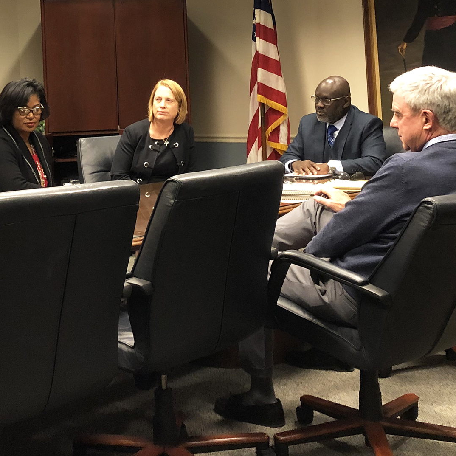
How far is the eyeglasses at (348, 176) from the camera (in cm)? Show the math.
Edge pixels: (333, 174), (366, 177)
Physical size ≈ 17.5 cm
Apparent size = √((366 − 333)² + (177 − 174)²) = 33 px
Focal length ≈ 760 px
Depth = focal length × physical size / apparent size = 760 × 17.5 / 33 = 403.0 cm
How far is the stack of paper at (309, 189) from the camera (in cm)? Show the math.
Edge pixels: (282, 190), (363, 185)
Physical size ≈ 36.5 cm
Apparent size = √((363 − 282)² + (190 − 185)²) = 81 px
Depth = focal length × physical size / apparent size = 760 × 36.5 / 81 = 342.5 cm
